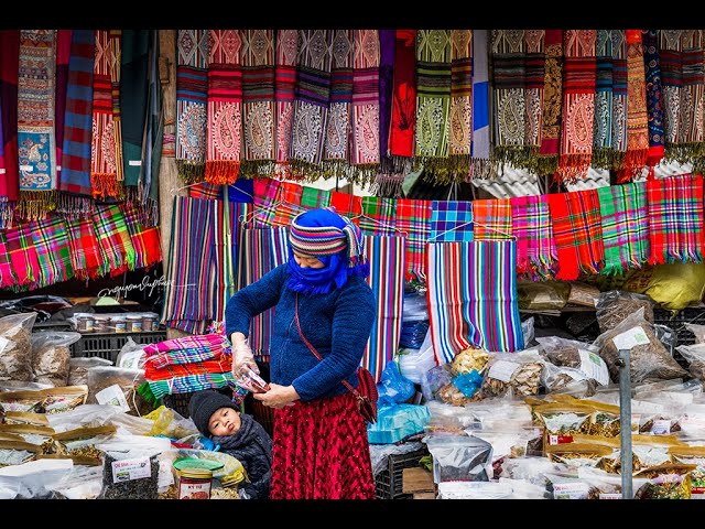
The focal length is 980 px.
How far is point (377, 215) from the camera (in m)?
5.85
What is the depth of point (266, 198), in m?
5.65
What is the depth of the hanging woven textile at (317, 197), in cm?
574.2
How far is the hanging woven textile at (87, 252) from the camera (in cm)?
556.2
